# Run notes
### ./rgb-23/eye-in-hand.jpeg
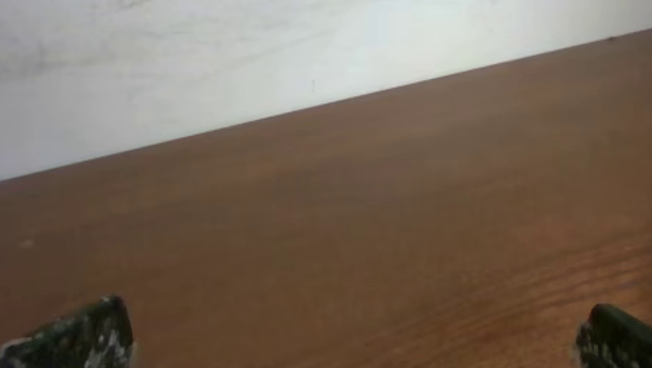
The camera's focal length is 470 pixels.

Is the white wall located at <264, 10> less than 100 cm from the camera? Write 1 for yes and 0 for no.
1
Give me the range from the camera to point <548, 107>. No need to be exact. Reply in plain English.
The depth is 53 cm.
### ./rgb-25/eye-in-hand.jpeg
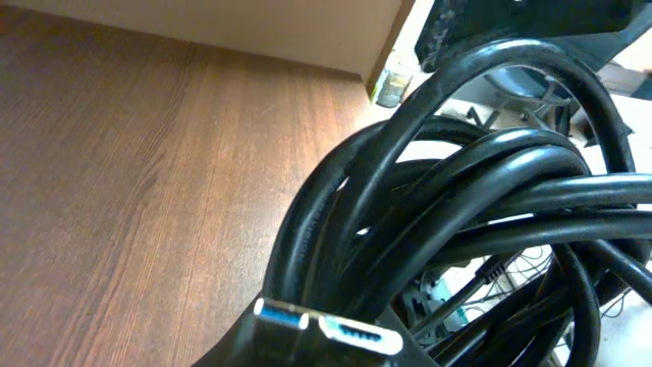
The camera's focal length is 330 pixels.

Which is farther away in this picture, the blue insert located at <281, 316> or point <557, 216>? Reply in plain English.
That's point <557, 216>.
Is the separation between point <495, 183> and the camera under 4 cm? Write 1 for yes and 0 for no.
0
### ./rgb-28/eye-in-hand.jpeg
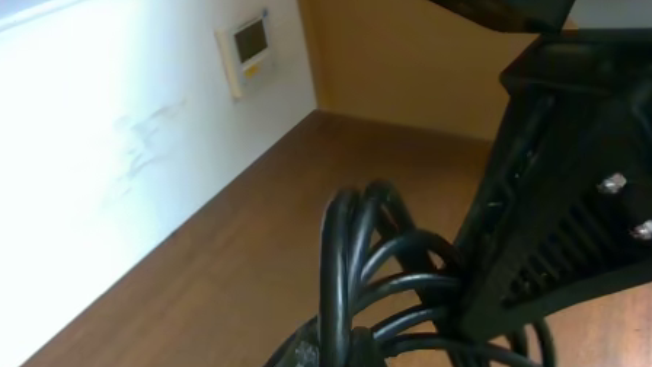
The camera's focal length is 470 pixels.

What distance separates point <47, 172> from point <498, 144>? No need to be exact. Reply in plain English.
It comes to 58 cm.
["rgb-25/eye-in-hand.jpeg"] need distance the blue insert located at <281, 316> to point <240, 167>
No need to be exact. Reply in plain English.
Straight line: 47 cm.
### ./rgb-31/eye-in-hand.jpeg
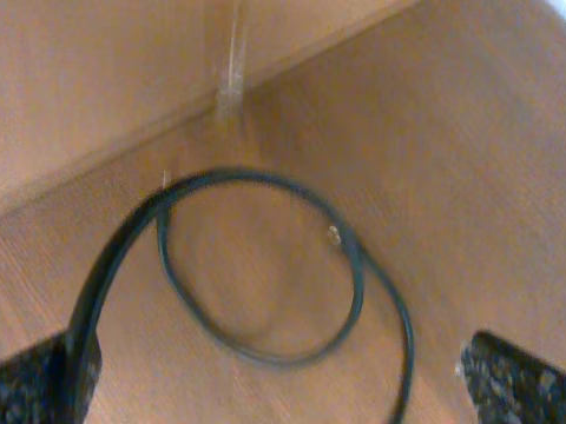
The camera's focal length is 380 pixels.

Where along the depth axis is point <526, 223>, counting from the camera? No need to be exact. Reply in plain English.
35 cm, roughly.
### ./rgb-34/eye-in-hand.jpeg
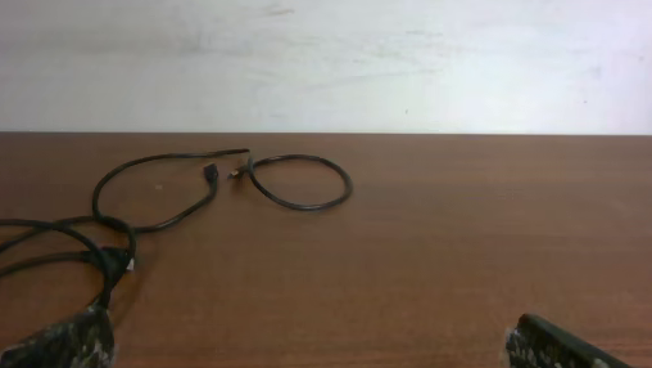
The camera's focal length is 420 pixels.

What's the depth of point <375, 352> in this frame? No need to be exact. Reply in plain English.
About 29 cm.
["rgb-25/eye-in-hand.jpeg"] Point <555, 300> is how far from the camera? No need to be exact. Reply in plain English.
Somewhere near 14 cm.
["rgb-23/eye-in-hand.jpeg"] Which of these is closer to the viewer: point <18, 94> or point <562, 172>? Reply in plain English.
Point <562, 172>, by the look of it.
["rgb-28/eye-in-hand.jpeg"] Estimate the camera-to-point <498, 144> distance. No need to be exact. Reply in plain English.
About 15 cm from the camera.
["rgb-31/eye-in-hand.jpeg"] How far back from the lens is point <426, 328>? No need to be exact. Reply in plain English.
Point <426, 328> sits about 30 cm away.
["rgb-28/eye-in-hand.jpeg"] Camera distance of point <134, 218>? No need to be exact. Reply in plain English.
Close to 71 cm.
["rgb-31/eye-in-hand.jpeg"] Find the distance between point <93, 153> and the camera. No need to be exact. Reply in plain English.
I'd say 28 cm.
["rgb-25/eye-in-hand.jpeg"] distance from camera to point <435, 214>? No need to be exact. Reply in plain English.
Looks like 9 cm.
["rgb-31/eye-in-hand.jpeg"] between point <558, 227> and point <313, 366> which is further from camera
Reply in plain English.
Point <558, 227> is deeper.
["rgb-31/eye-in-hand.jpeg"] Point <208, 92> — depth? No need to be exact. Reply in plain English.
31 cm.
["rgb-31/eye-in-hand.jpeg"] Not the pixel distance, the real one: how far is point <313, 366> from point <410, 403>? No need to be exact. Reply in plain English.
~8 cm
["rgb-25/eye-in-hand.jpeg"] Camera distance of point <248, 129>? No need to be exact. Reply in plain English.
Approximately 58 cm.
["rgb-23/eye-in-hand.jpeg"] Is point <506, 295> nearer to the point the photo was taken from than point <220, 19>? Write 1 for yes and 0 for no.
1
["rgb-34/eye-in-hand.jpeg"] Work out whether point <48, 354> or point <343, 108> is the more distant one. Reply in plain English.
Looks like point <343, 108>.
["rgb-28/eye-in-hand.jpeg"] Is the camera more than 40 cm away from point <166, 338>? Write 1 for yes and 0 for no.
1
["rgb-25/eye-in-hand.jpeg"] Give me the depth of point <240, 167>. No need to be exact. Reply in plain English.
About 52 cm.
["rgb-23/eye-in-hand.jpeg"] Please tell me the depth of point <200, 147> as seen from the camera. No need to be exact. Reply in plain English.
That's 59 cm.
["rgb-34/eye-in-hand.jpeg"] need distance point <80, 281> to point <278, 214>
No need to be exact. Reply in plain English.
It's about 19 cm.
